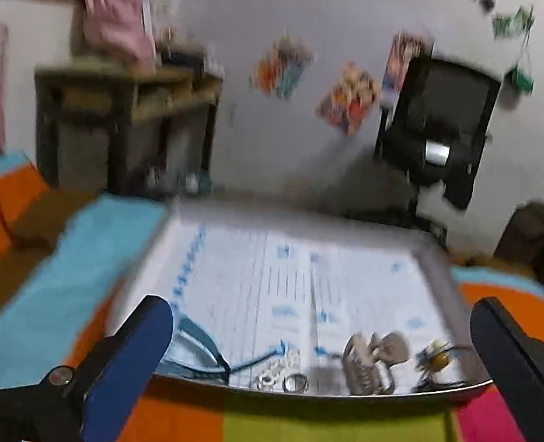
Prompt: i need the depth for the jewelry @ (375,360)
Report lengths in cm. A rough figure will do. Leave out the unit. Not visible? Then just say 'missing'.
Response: 28

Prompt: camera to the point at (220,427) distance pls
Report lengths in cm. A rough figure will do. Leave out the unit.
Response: 26

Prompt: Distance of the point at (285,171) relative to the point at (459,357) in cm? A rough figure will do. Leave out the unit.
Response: 195

